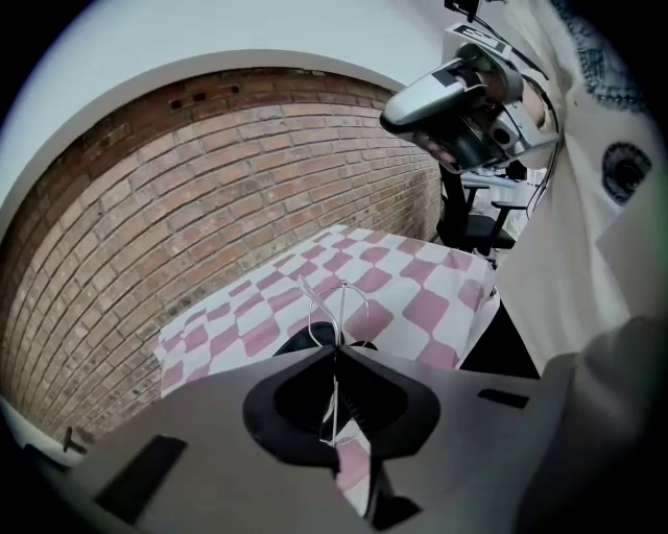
Depth reading at the point at [466, 295], in centimeters? Just the number.
Answer: 24.0
Please give distance of the point at [367, 321] from the point at [266, 332]. Answer in centimeters. Just the number.
Answer: 20.9
How far is the point at [407, 343] from me, looking through this camera, in centimeters? Just the number.
Answer: 21.4
does the point at [243, 362] exceed 50 centimetres in distance from the camera
(Y/N)
Answer: N.
Give the depth of the point at [266, 332] relative to the camera. Answer in centimeters. Just the number.
Answer: 30.4
For this image, determine the depth of the point at [350, 264]. Answer in centimeters. Just the number.
Answer: 42.7
I'm wondering how far the point at [410, 276] is from the point at [243, 362]. Answer in centimeters. Just the number.
Answer: 38.5
Is the point at [410, 276] set back farther from the camera than the point at [367, 321]? (Y/N)
Answer: Y.
